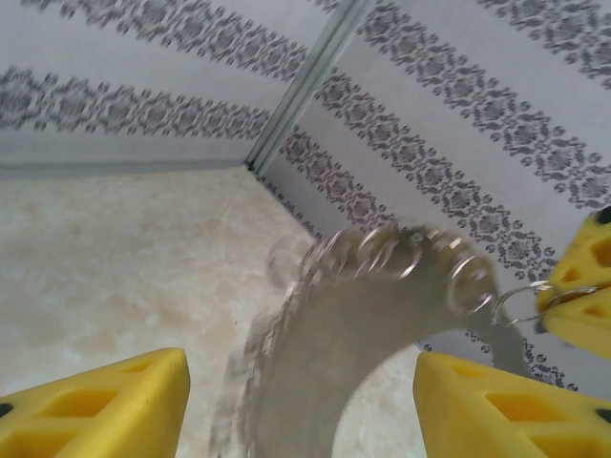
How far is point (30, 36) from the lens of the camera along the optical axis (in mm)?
357

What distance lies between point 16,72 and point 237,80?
309mm

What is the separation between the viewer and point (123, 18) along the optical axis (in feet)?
1.333

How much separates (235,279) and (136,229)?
13.4 centimetres

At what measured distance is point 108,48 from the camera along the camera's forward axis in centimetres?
41.8

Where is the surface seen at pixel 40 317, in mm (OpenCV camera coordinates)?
(-219, 72, 315)

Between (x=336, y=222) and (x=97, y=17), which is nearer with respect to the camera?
(x=97, y=17)

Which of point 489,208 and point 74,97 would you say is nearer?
point 74,97

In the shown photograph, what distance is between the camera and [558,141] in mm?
542

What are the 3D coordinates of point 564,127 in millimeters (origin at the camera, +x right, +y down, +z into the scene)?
(383, -151, 535)

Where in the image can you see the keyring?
(470,286)

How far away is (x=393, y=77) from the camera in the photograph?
0.646 meters

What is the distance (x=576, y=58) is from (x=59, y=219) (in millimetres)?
688

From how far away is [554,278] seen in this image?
0.138m

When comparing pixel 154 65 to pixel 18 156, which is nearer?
pixel 18 156

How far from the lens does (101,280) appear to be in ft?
1.228

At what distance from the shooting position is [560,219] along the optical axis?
1.828ft

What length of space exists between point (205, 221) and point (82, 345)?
254 mm
